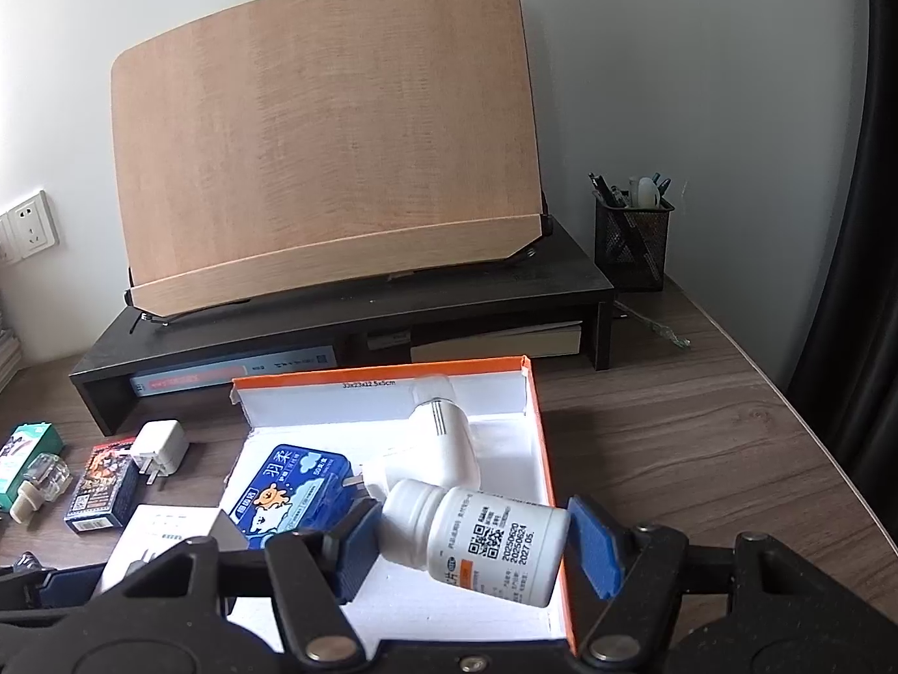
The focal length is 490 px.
Operator: What distance is there between the wooden board at pixel 316,118 and the white pill bottle at pixel 479,542?
Robot: Approximately 0.374 meters
Operator: Does the white pill bottle at pixel 479,542 measure wider than 0.011 meters across?
Robot: Yes
Operator: Figure out whether the orange-edged box at pixel 349,412 or the white pill bottle at pixel 479,542 is nearer the camera.
Robot: The white pill bottle
Operator: please estimate depth for the wooden board at pixel 316,118
Robot: Approximately 0.344 meters
